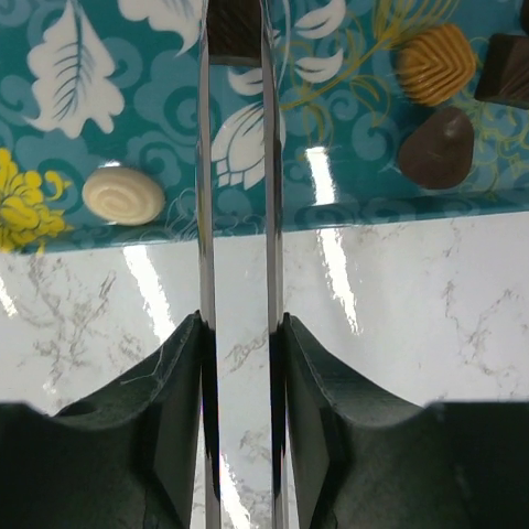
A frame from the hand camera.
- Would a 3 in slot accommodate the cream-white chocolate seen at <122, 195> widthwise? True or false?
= true
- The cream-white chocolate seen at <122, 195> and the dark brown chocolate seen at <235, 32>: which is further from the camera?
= cream-white chocolate
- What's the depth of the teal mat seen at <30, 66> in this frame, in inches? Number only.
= 7.6
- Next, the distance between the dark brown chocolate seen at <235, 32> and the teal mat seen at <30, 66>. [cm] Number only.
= 10.2
